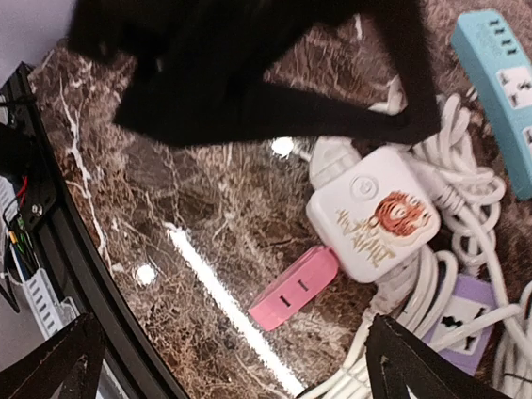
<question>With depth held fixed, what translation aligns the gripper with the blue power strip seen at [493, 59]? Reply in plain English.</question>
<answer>Centering the claw on the blue power strip seen at [493, 59] means moving it 202 mm right and 88 mm up.</answer>
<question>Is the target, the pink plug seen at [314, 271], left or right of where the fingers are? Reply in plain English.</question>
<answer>Horizontally, the pink plug seen at [314, 271] is offset from the gripper to the right.</answer>
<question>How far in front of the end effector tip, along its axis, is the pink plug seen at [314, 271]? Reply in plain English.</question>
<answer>The axial distance from the jaws to the pink plug seen at [314, 271] is 59 mm.</answer>
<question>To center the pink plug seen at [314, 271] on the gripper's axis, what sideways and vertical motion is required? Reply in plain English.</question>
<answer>The in-plane displacement from the gripper axis to the pink plug seen at [314, 271] amounts to 40 mm right and 26 mm down.</answer>
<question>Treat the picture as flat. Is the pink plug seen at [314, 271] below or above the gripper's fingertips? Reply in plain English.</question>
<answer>The pink plug seen at [314, 271] appears above the gripper's fingertips in the picture.</answer>
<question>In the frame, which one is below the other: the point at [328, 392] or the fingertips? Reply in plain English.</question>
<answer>The point at [328, 392] appears below the fingertips in the frame.</answer>
